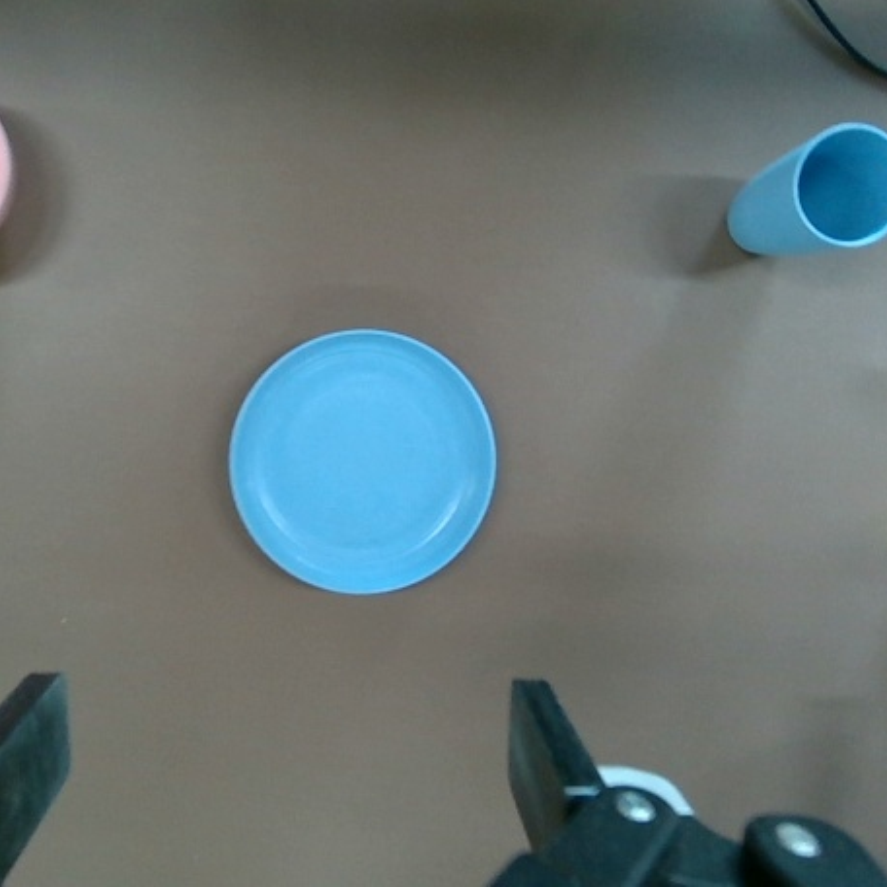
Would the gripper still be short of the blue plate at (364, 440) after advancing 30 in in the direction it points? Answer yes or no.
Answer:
no
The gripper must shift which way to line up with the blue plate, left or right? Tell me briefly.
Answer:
Should be right.
